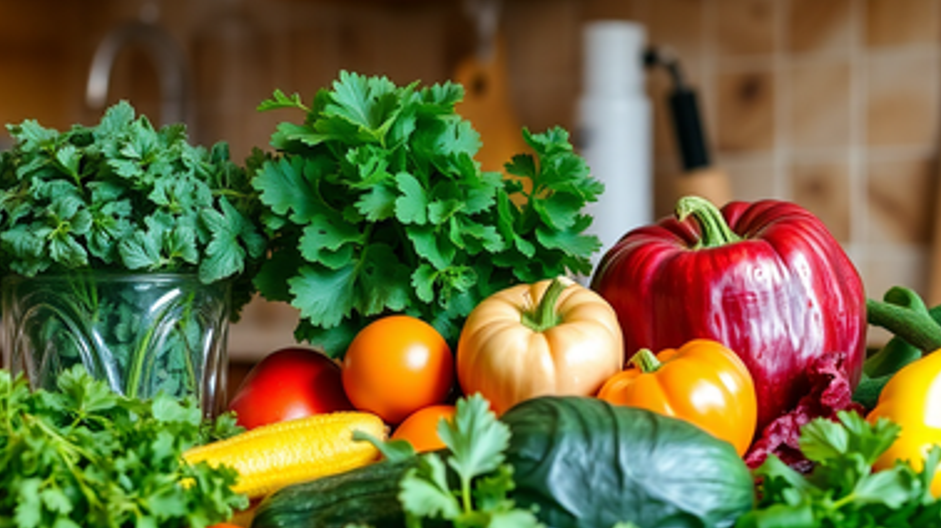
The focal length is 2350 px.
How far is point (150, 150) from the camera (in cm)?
117.9
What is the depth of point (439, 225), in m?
1.199
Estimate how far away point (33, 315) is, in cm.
120.5
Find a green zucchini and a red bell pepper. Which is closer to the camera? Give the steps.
Green zucchini: pixel (623, 474), depth ≈ 96.7 cm
Red bell pepper: pixel (740, 292), depth ≈ 117.8 cm
Compare the depths: 96.7 < 117.8
Closer to the camera: green zucchini
